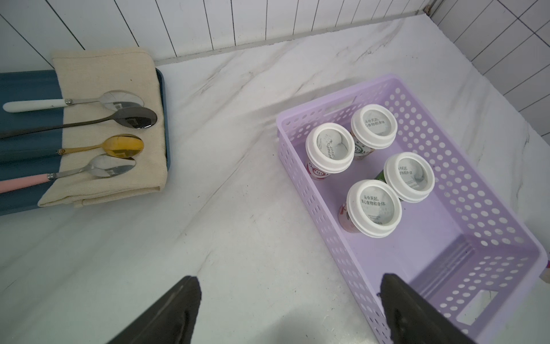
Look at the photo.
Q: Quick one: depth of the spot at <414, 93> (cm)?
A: 33.3 centimeters
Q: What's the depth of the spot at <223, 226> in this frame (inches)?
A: 11.1 inches
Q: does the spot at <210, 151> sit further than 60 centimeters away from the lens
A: no
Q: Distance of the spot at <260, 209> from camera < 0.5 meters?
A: yes
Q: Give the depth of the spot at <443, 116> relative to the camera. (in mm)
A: 447 millimeters
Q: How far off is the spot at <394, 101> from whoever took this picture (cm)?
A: 36.3 centimeters
